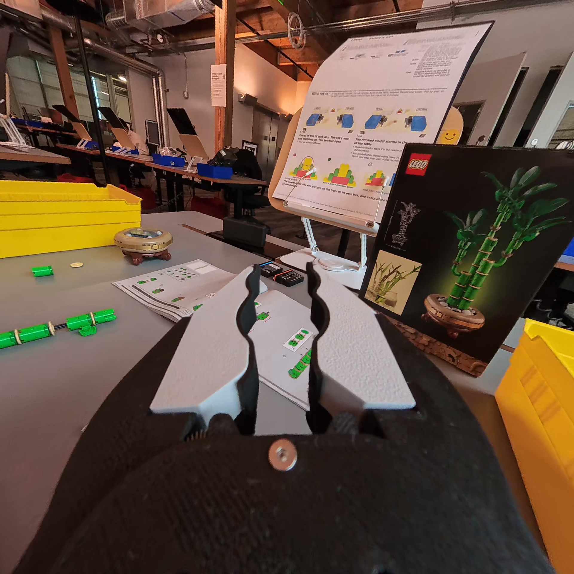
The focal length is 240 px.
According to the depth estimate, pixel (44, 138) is 4765 millimeters from the camera.
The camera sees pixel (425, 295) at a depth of 338 millimeters.
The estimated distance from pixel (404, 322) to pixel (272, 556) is 373 millimeters.
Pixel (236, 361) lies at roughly 75 millimeters from the camera.
